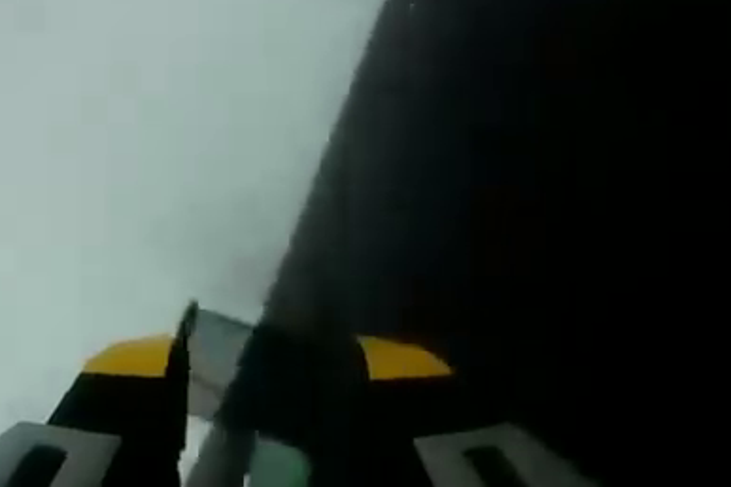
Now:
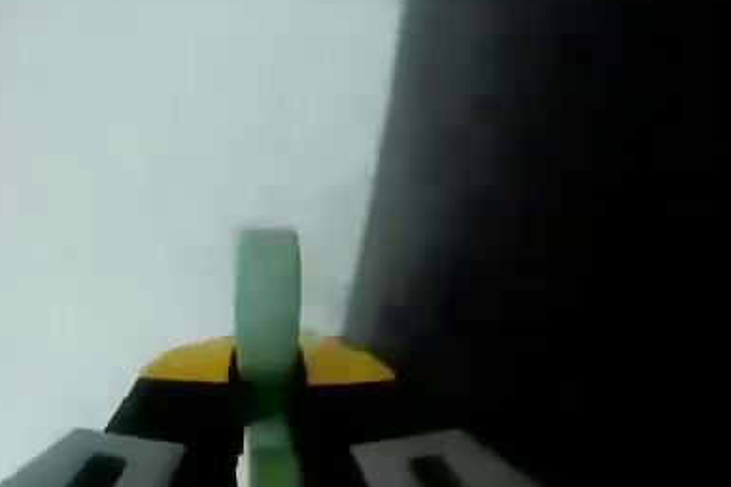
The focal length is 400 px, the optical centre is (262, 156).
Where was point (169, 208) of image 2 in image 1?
[96, 186]
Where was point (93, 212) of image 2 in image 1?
[23, 177]
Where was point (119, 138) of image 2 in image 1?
[59, 109]
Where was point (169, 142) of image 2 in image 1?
[106, 122]
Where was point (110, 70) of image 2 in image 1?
[61, 39]
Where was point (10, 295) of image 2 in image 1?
out of view
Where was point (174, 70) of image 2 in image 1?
[123, 52]
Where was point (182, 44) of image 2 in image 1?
[136, 27]
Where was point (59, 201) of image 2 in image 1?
out of view
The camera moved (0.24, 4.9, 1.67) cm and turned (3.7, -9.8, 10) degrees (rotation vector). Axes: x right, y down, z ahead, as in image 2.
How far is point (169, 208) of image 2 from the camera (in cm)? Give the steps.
Match in image 1: (96, 186)
Lens distortion: too large to triangulate
Estimated depth ≈ 71.0 cm
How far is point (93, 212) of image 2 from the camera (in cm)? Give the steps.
Match in image 1: (23, 177)
Lens distortion: too large to triangulate
Estimated depth ≈ 73.8 cm
